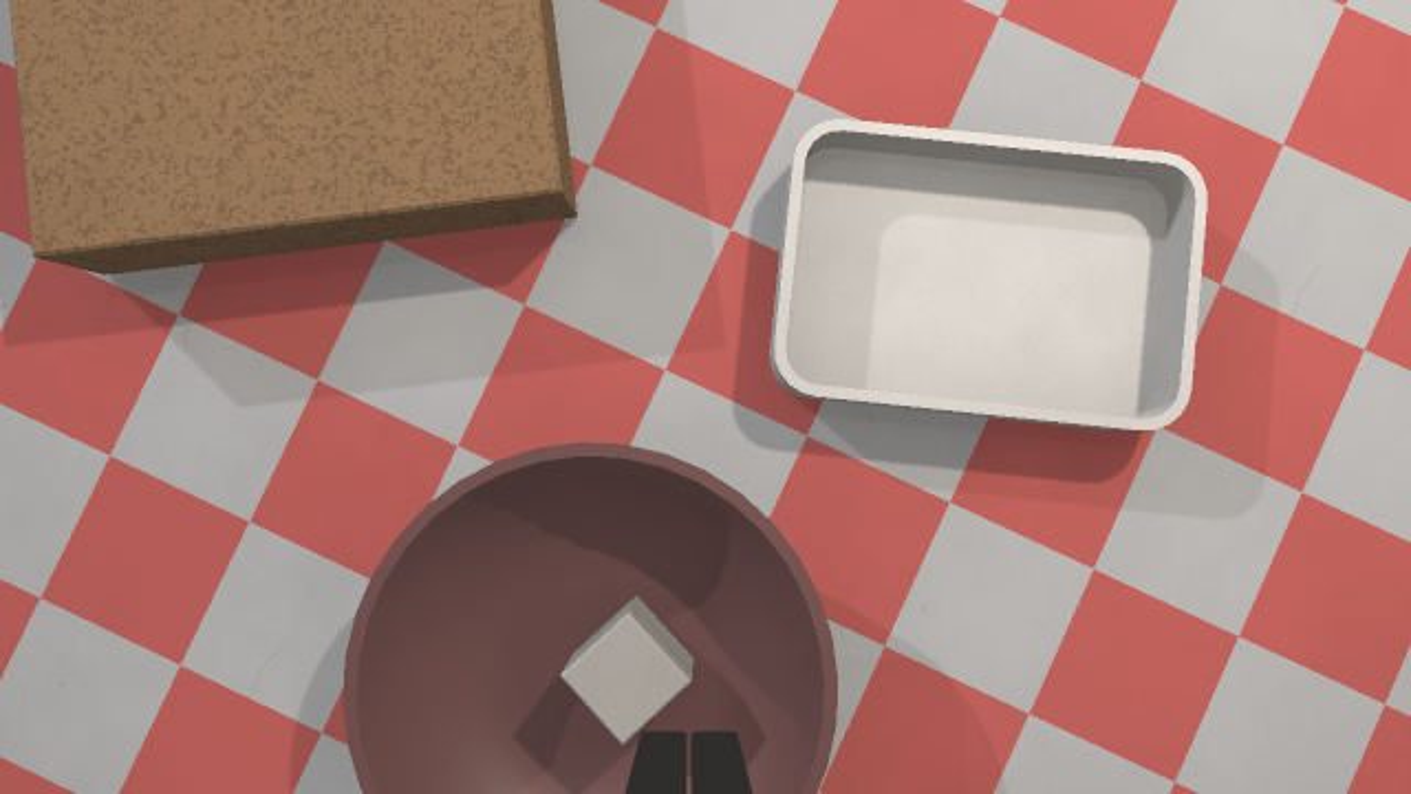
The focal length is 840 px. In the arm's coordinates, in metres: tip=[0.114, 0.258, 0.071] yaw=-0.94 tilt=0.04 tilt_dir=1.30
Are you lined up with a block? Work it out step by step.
Block: pixel (629, 669)
Spot straight below the gripper: (698, 624)
Error right in the image ≈ -0.015 m
Error up in the image ≈ -0.005 m
Image right, in the arm's axes = (cos(yaw), sin(yaw)) = (cos(-0.94), sin(-0.94)) = (0.590, -0.808)
Image up, in the arm's axes = (-sin(yaw), cos(yaw)) = (0.808, 0.590)
Move = error right * image right + error up * image up = -0.015 * (0.590, -0.808) + (-0.005) * (0.808, 0.590) = (-0.013, 0.009) m
New position = tip + move = (0.114, 0.258) + (-0.013, 0.009) = (0.101, 0.267) m
Length of the move = sqrt((-0.013)^2 + 0.009^2) = 0.016 m
Lined up (within 0.02 m)? 0.016 < 0.02, so yes
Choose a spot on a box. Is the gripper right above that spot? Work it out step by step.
Box: pixel (283, 124)
Spot straight below the gripper: (698, 624)
Error right in the image ≈ -0.094 m
Error up in the image ≈ 0.117 m
Image right, in the arm's axes = (cos(yaw), sin(yaw)) = (cos(-0.94), sin(-0.94)) = (0.590, -0.808)
Image up, in the arm's axes = (-sin(yaw), cos(yaw)) = (0.808, 0.590)
Move = error right * image right + error up * image up = -0.094 * (0.590, -0.808) + 0.117 * (0.808, 0.590) = (0.039, 0.145) m
New position = tip + move = (0.114, 0.258) + (0.039, 0.145) = (0.153, 0.403) m
Length of the move = sqrt(0.039^2 + 0.145^2) = 0.150 m
Lined up (within 0.02 m)? 0.150 >= 0.02, so no
